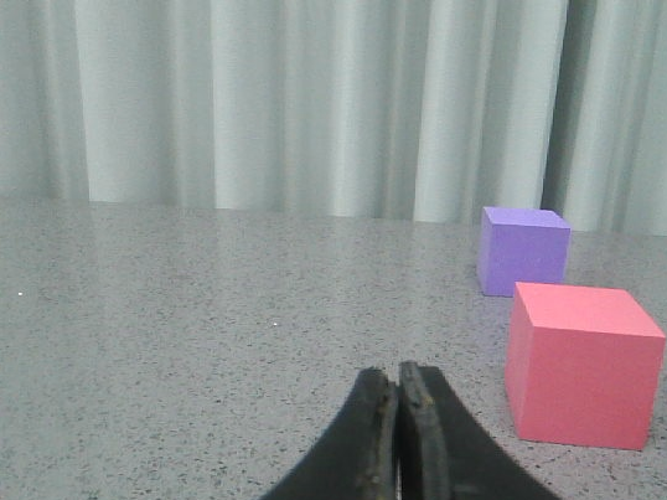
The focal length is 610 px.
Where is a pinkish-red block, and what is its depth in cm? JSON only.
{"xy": [584, 356], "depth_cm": 28.2}
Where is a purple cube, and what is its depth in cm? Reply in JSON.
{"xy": [523, 241], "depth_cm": 47.2}
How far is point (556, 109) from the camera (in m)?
0.705
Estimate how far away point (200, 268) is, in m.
0.512
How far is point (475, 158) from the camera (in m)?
0.726
